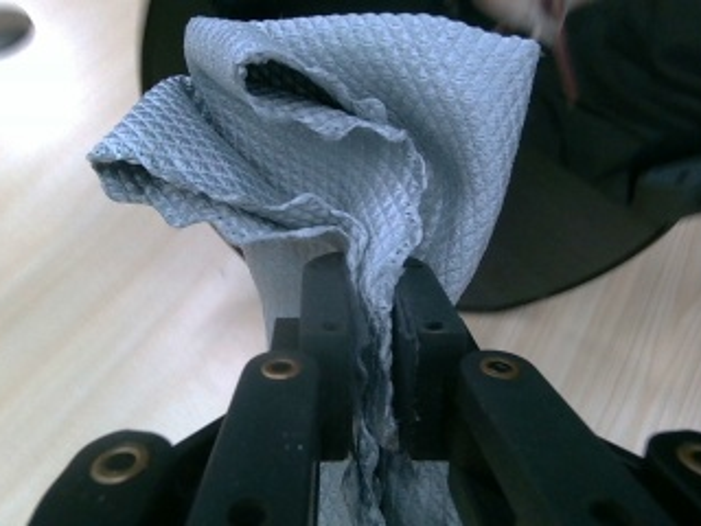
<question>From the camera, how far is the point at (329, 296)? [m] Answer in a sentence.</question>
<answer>Along the camera's viewing axis, the point at (329, 296) is 0.085 m out.</answer>
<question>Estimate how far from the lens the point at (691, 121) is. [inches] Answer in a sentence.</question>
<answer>From the lens, the point at (691, 121) is about 6.2 in away.</answer>
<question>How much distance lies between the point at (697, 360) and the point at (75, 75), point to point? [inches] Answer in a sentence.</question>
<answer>As the crow flies, the point at (697, 360) to the point at (75, 75) is 15.3 in.</answer>
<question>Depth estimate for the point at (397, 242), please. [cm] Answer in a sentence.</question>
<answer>The camera sees the point at (397, 242) at a depth of 9.5 cm.</answer>
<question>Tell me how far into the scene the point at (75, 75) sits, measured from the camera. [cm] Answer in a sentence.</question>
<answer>The point at (75, 75) is at a depth of 28.7 cm.</answer>
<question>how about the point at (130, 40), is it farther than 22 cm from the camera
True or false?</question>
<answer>true</answer>
